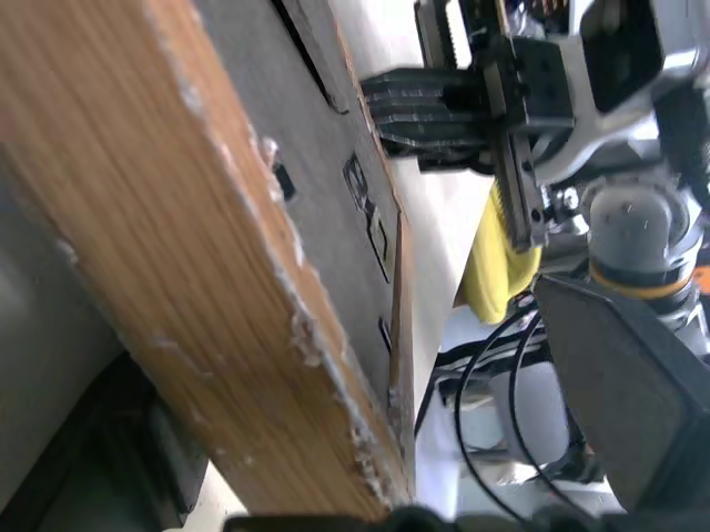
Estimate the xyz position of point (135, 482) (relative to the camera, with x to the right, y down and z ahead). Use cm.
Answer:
(-3.1, 3.1, 6.2)

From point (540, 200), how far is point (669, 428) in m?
0.128

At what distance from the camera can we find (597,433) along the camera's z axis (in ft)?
0.247

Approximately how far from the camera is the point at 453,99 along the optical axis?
169mm

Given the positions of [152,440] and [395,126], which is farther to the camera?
[395,126]

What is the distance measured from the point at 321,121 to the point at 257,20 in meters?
0.021

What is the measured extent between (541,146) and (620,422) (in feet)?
0.457

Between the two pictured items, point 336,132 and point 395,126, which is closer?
point 336,132

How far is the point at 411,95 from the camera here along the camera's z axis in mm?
164

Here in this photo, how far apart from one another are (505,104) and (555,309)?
10.3 cm

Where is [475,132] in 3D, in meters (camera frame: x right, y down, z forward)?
(0.047, -0.052, 0.169)

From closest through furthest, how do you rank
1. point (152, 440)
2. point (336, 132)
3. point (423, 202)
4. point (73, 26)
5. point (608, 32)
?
point (73, 26), point (152, 440), point (336, 132), point (608, 32), point (423, 202)

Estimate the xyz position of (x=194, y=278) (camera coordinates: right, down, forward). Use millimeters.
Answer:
(-18, 1, 49)

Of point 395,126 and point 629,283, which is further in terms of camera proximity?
point 629,283

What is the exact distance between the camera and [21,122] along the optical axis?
42mm

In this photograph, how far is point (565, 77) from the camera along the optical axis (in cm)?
17.0

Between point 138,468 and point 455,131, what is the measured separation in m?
0.149

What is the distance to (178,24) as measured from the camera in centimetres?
4.1

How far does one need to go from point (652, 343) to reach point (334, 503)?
0.178 feet

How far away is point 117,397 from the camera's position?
6.3cm

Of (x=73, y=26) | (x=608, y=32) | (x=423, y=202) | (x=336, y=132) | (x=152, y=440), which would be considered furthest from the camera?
(x=423, y=202)

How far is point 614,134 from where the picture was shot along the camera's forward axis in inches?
6.86

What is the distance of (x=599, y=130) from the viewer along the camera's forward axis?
0.172 m
